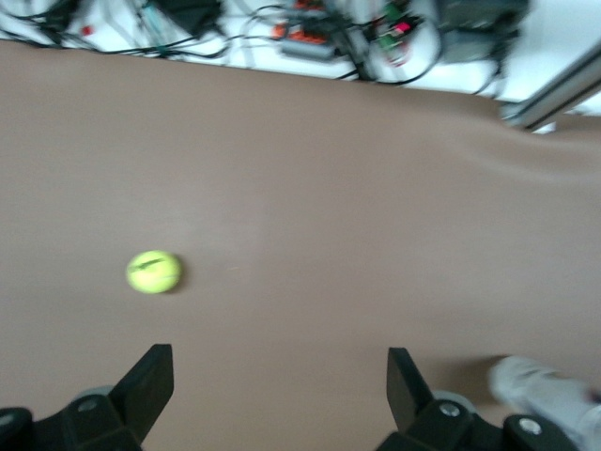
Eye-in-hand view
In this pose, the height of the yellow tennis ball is 0.05m.
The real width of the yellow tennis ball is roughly 0.08m.
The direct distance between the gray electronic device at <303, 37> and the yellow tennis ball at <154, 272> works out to 0.45m.
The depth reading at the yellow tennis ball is 0.56m.
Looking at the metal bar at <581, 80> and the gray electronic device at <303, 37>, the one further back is the gray electronic device.
